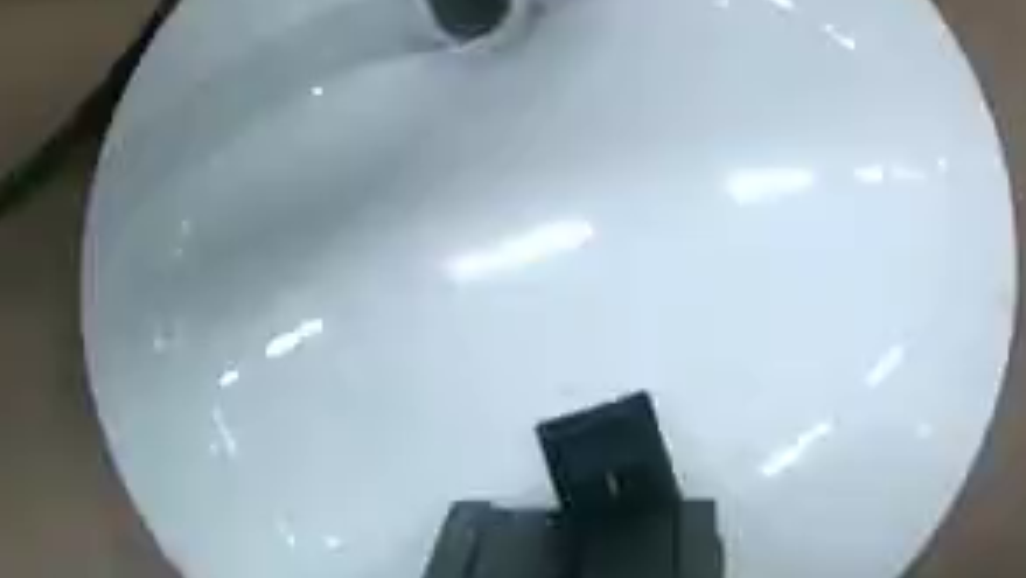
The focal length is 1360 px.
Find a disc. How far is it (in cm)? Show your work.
Position in the image: (383, 243)
Edges: (87, 224), (1015, 256)
Size in the image = √((1015 - 87)² + (256 - 224)²) = 929 px
Actual size ≈ 13.9 cm
Depth = focal length × actual size / size in the image = 1360 × 13.9 / 929 = 20.3 cm
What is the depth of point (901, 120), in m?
0.205
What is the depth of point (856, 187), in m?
0.201
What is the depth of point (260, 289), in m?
0.198
